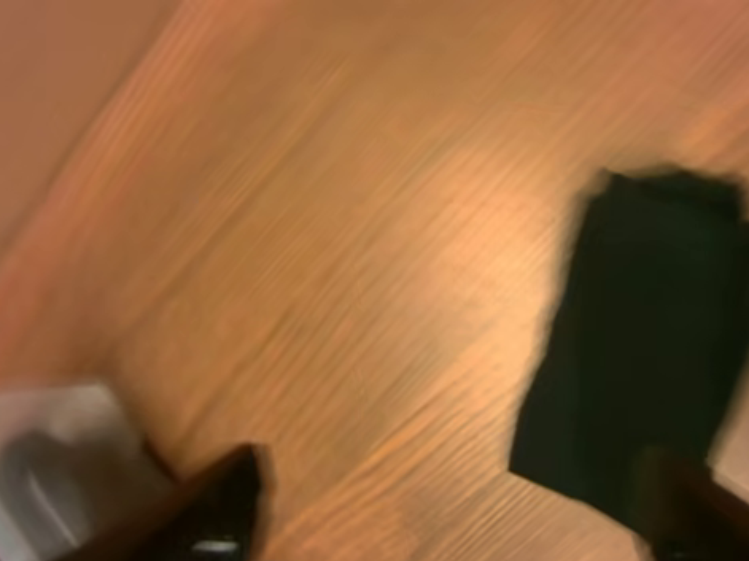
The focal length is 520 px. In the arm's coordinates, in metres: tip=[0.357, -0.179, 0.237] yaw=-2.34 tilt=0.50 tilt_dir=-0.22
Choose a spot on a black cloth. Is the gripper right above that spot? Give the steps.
Black cloth: pixel (673, 263)
Going straight down, the gripper lands at: (555, 336)
Gap right in the image ≈ 0.069 m
Gap up in the image ≈ 0.048 m
Image right, in the arm's axes = (cos(yaw), sin(yaw)) = (cos(-2.34), sin(-2.34)) = (-0.696, -0.718)
Image up, in the arm's axes = (-sin(yaw), cos(yaw)) = (0.718, -0.696)
Move = gap right × image right + gap up × image up = 0.069 × (-0.696, -0.718) + 0.048 × (0.718, -0.696) = (-0.014, -0.083) m
Goal = tip + move = (0.357, -0.179) + (-0.014, -0.083) = (0.343, -0.262) m
Distance to move = √((-0.014)² + (-0.083)²) = 0.084 m
Lined up (within 0.02 m)? 0.084 ≥ 0.02, so no
